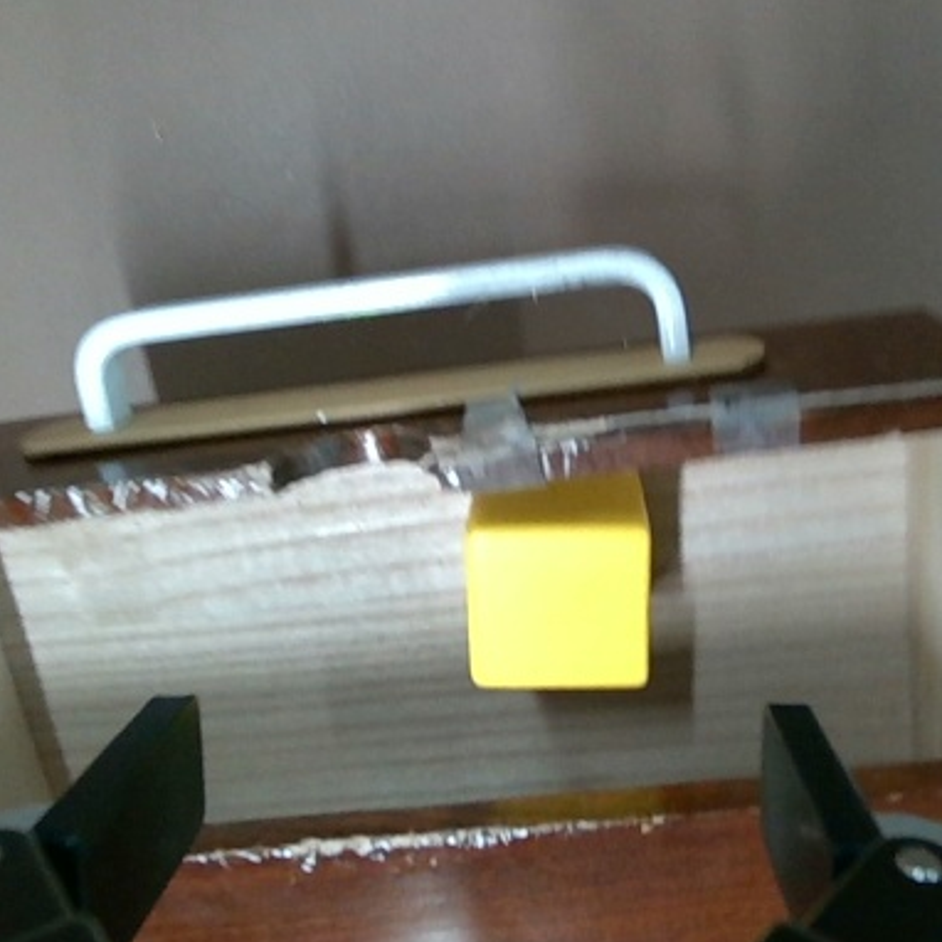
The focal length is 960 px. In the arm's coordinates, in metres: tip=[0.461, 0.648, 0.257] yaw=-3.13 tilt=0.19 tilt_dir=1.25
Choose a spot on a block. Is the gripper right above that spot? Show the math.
Block: pixel (561, 578)
Spot straight below the gripper: (534, 478)
Error right in the picture ≈ 0.009 m
Error up in the picture ≈ -0.021 m
Picture right, in the arm's axes = (cos(yaw), sin(yaw)) = (cos(-3.13), sin(-3.13)) = (-1.000, -0.012)
Picture up, in the arm's axes = (-sin(yaw), cos(yaw)) = (0.012, -1.000)
Move = error right × picture right + error up × picture up = 0.009 × (-1.000, -0.012) + (-0.021) × (0.012, -1.000) = (-0.009, 0.021) m
Goal = tip + move = (0.461, 0.648) + (-0.009, 0.021) = (0.452, 0.669) m
Length of the move = √((-0.009)² + 0.021²) = 0.023 m
Lined up (within 0.02 m)? 0.023 ≥ 0.02, so no
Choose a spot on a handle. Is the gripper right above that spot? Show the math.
Handle: pixel (376, 299)
Spot straight below the gripper: (534, 478)
Error right in the picture ≈ -0.039 m
Error up in the picture ≈ 0.053 m
Picture right, in the arm's axes = (cos(yaw), sin(yaw)) = (cos(-3.13), sin(-3.13)) = (-1.000, -0.012)
Picture up, in the arm's axes = (-sin(yaw), cos(yaw)) = (0.012, -1.000)
Move = error right × picture right + error up × picture up = -0.039 × (-1.000, -0.012) + 0.053 × (0.012, -1.000) = (0.040, -0.053) m
Goal = tip + move = (0.461, 0.648) + (0.040, -0.053) = (0.501, 0.595) m
Length of the move = √(0.040² + (-0.053)²) = 0.066 m
Lined up (within 0.02 m)? 0.066 ≥ 0.02, so no
